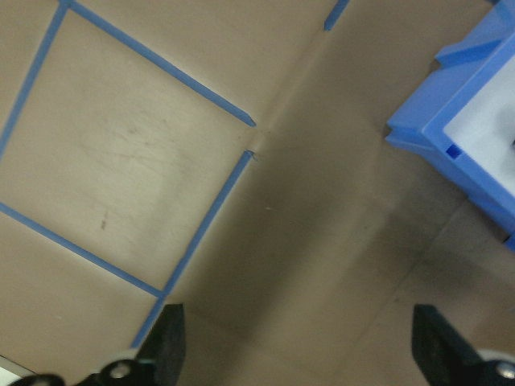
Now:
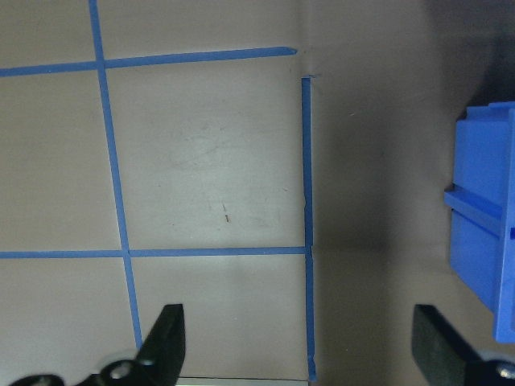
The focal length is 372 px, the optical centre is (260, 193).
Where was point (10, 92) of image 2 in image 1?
out of view
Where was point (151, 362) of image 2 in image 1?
on the gripper
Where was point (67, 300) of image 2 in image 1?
out of view
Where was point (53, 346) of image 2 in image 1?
out of view
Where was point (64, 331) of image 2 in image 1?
out of view
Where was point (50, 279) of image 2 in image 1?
out of view
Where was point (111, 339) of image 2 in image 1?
out of view
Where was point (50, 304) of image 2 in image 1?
out of view
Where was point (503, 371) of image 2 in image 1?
on the gripper
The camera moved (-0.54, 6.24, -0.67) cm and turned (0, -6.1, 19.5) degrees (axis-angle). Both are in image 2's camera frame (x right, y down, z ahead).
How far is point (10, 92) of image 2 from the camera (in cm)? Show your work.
Same point in image 1: out of view, so can't triangulate
Depth ≈ 45.7 cm
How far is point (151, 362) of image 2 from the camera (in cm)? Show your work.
Same point in image 1: it moves with the camera, so can't triangulate
Depth ≈ 10.7 cm
